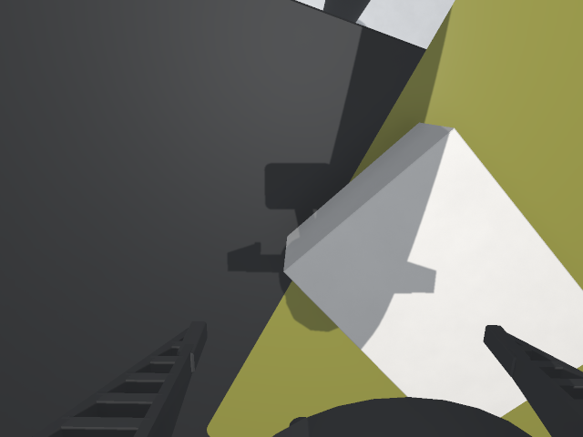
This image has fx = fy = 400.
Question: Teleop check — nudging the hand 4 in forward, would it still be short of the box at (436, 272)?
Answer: Yep

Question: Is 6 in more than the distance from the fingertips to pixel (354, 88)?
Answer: Nope

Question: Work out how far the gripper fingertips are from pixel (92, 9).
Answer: Close to 14.4 in.

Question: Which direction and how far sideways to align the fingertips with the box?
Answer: It comes to 3.7 in to the right.

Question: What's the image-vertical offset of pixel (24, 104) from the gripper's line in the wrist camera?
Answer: I'd say 3.1 in up.

